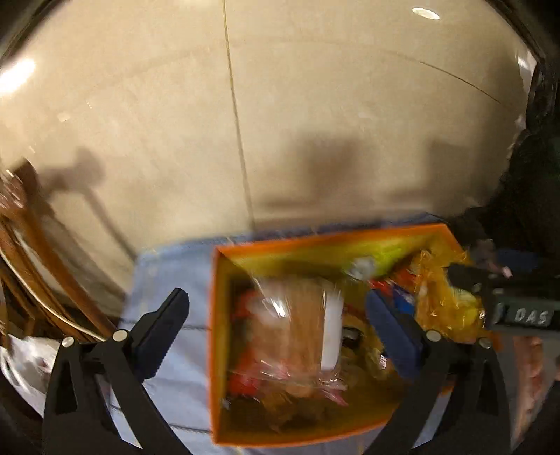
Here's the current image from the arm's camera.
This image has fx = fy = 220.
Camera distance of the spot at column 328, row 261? 0.275 metres
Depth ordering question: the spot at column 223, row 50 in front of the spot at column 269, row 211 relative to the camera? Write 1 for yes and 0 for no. 1
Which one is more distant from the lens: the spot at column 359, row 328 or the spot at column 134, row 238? The spot at column 134, row 238
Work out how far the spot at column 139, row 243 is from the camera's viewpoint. 0.349 metres
